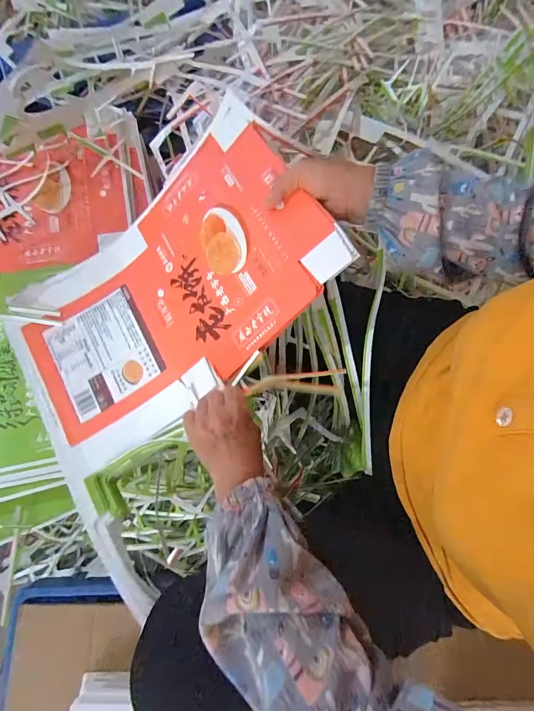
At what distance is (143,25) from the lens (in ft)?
2.523

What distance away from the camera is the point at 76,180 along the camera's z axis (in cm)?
60.6

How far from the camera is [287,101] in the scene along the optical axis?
23.12 inches

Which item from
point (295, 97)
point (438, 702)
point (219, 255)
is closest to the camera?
point (438, 702)

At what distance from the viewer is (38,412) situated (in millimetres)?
504

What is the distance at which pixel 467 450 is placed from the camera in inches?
9.01

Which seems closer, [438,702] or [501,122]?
[438,702]

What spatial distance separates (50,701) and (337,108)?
113.0cm

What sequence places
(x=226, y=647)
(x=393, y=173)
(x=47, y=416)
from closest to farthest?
(x=226, y=647), (x=393, y=173), (x=47, y=416)

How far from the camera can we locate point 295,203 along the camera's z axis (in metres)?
0.389

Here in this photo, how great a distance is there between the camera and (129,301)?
20.62 inches

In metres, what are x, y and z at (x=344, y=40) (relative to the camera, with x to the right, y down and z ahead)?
(0.138, -0.564, 0.618)

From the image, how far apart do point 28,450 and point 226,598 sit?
0.386m

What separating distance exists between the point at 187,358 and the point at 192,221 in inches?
7.48

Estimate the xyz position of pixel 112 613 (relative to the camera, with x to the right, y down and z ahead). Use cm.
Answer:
(-24.9, 41.7, 55.7)

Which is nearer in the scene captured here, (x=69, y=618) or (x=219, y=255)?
(x=219, y=255)

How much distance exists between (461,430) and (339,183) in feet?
0.916

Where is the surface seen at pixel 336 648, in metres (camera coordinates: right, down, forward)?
(0.048, 0.203, 0.238)

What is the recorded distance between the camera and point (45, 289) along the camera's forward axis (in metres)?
0.532

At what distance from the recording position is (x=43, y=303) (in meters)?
0.528

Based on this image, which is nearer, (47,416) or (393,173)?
(393,173)

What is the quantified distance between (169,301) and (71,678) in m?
0.694

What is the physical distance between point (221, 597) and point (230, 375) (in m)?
0.223
